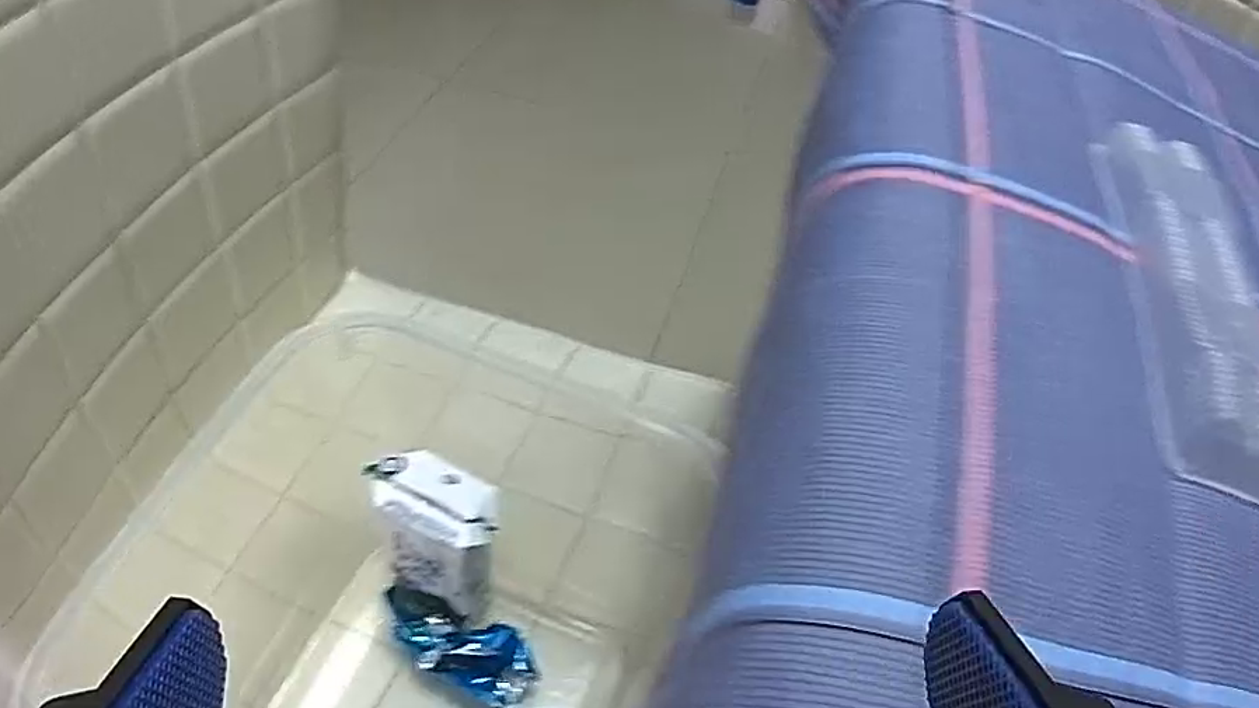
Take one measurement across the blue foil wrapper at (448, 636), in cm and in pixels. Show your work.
Actual size ≈ 8.9 cm
Opposite edges: (386, 595), (528, 689)
Size in pixels = √((528 - 386)² + (689 - 595)²) = 170 px
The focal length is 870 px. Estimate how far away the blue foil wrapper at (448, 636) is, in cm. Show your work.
Distance from the camera = focal length · actual size / size in pixels = 870 · 8.9 / 170 = 45.5 cm
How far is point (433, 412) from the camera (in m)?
0.506
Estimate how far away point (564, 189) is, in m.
1.470
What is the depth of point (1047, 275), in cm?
23.6
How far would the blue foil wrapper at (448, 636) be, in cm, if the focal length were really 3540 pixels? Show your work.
Distance from the camera = focal length · actual size / size in pixels = 3540 · 8.9 / 170 = 185.3 cm
